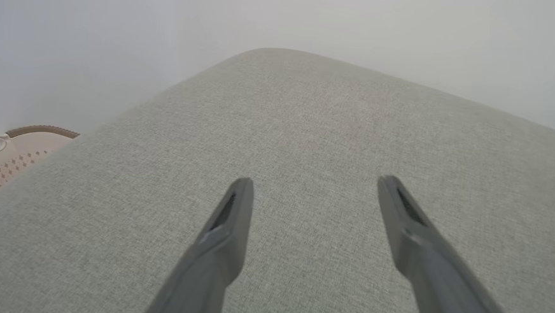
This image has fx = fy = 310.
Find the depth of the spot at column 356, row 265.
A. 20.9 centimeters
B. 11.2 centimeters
A. 20.9 centimeters
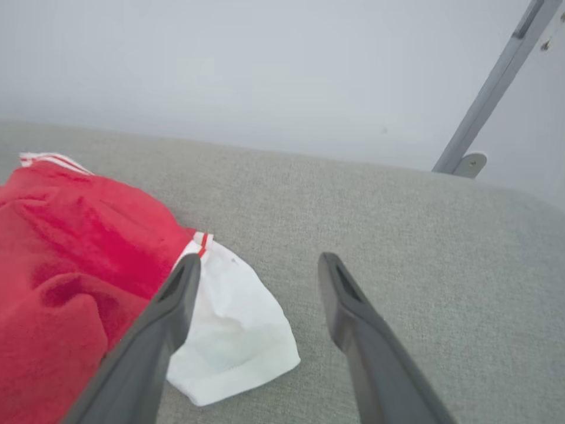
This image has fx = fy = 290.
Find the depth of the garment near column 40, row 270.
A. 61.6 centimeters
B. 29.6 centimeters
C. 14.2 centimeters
C. 14.2 centimeters
